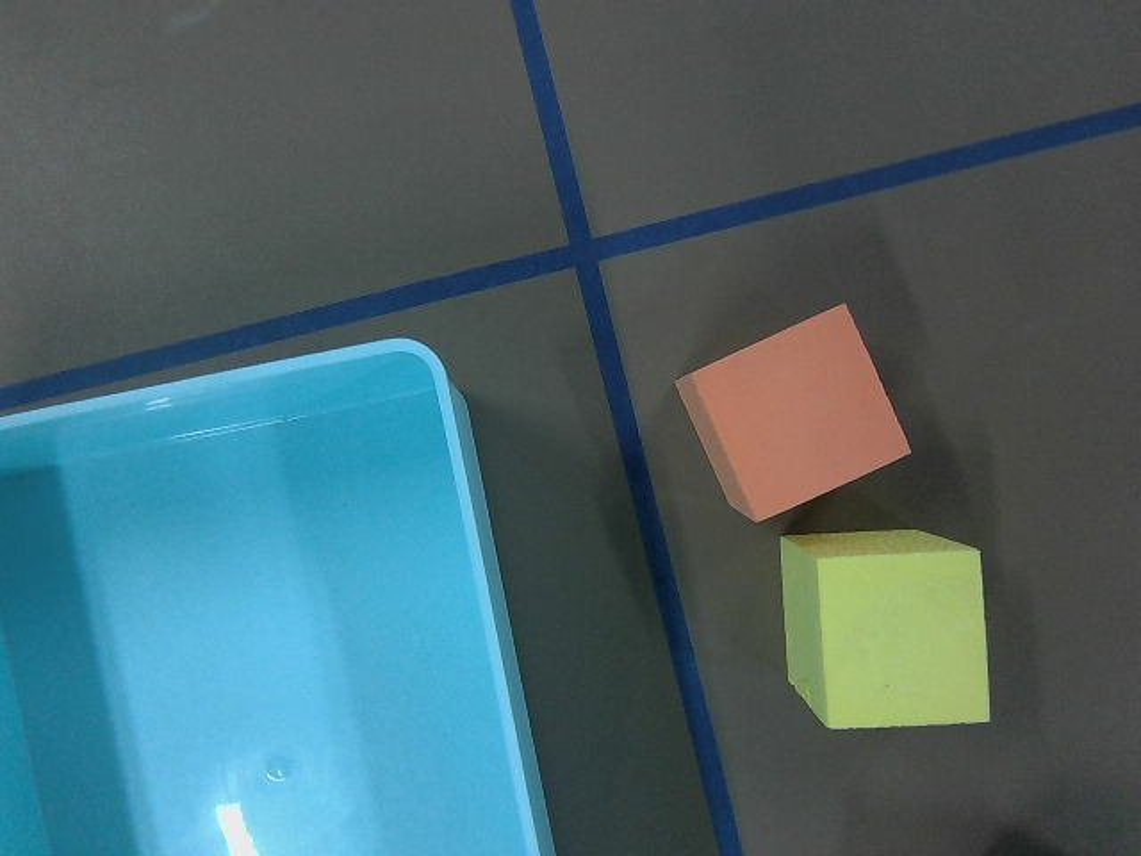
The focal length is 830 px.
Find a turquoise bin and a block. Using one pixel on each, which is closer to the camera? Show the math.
Turquoise bin: pixel (259, 651), depth ≈ 37.2 cm
Block: pixel (885, 628), depth ≈ 30.7 cm
Comparison: 30.7 < 37.2
Closer to the camera: block
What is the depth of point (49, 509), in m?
0.37
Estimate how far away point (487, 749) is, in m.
0.37
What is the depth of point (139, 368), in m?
0.37
